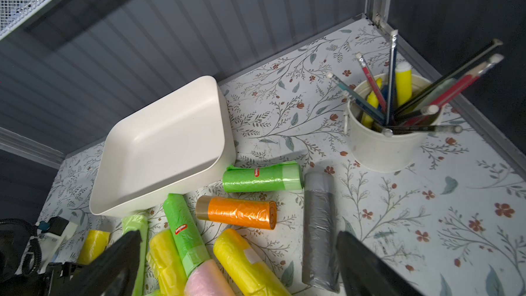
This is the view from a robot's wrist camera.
### If you listed the objects in the order a Hebrew reader scans a line, which comes last, the orange roll at [229, 211] or the dark grey roll at [320, 267]?
[A] the dark grey roll
[B] the orange roll
B

### If a vertical line is drawn on the image halfway between the dark grey roll at [320, 267] and the orange roll at [229, 211], is the dark grey roll at [320, 267] to its left or right?
[A] right
[B] left
A

